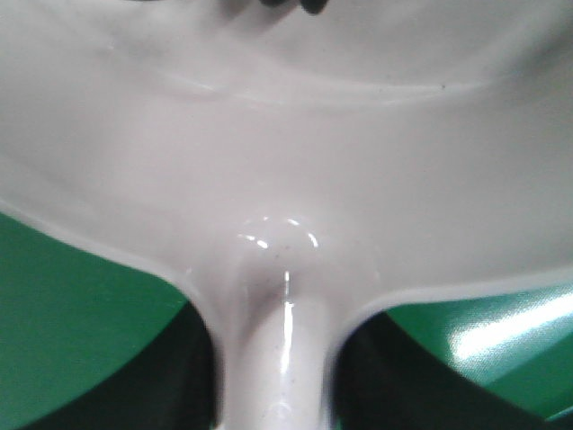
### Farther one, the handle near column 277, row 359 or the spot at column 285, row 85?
the spot at column 285, row 85

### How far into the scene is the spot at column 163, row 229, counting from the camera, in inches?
4.4 in

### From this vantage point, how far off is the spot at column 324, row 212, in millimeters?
113 mm

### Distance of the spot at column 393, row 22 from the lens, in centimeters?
11.7 cm

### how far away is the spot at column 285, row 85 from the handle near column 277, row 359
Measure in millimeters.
80 mm

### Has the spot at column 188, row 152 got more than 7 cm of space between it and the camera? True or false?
true

